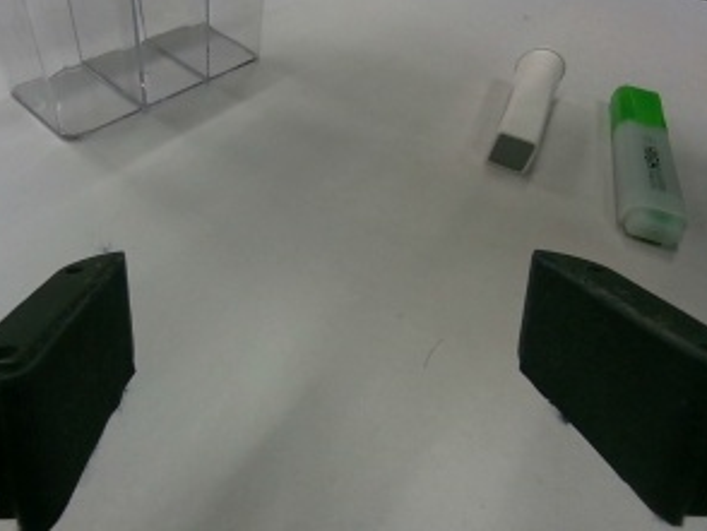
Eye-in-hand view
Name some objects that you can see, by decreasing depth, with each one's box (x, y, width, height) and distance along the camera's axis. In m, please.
1. white eraser: [488, 48, 77, 125], 0.280 m
2. green highlighter: [611, 86, 77, 161], 0.234 m

